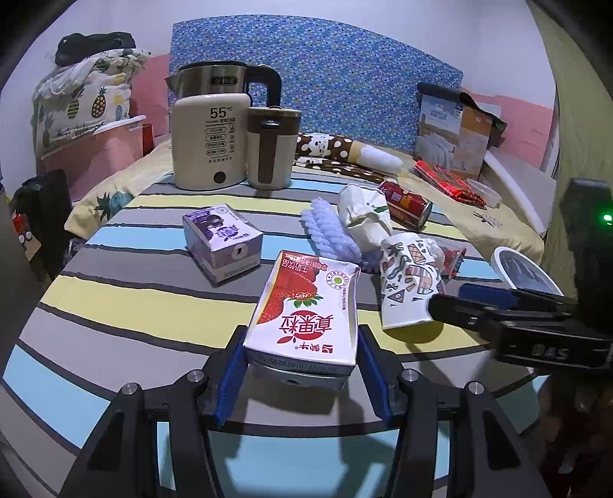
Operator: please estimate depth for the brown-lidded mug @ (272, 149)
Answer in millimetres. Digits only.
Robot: 292
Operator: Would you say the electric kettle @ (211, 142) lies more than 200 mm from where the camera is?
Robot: Yes.
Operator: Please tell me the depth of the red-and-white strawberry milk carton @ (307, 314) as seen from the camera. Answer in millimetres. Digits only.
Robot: 112
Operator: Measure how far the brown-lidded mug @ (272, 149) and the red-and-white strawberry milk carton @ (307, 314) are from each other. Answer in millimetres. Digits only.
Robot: 261
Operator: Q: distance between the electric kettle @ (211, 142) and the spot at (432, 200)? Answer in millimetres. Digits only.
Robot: 715
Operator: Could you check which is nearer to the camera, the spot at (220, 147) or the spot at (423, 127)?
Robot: spot at (220, 147)
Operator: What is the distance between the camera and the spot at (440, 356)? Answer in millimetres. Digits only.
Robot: 161
